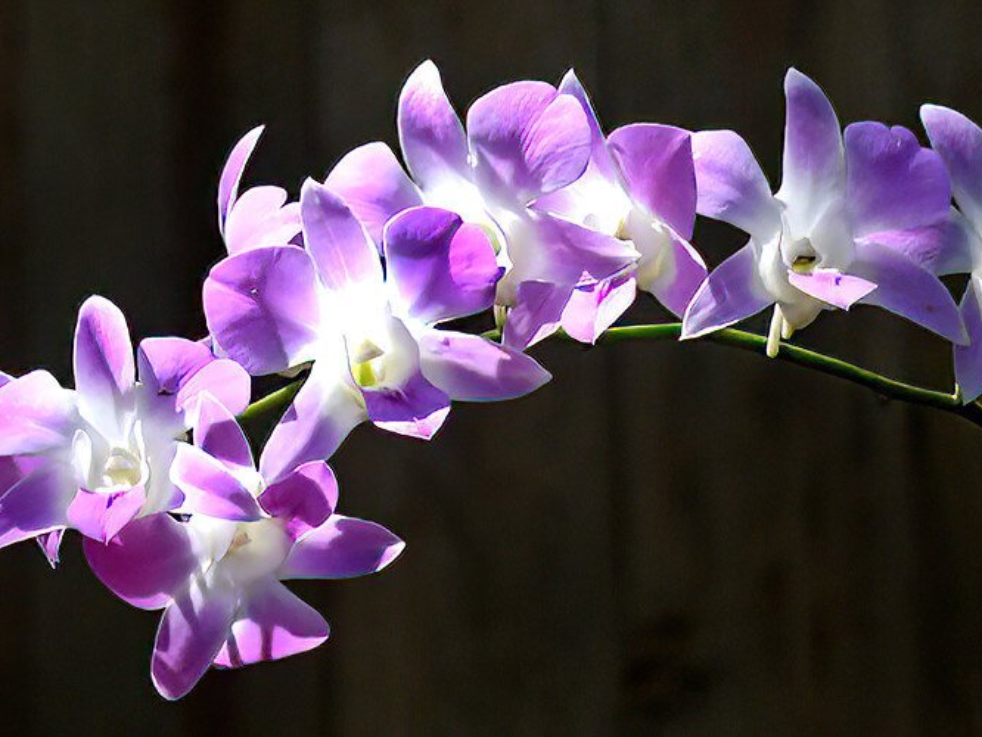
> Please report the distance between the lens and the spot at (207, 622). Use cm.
34.4
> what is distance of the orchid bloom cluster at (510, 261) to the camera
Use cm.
34.9
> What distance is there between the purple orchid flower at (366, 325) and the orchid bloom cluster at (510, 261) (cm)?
2.9
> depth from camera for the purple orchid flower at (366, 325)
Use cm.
33.7
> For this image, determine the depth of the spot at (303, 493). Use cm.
33.6
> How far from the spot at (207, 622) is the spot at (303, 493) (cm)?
3.1
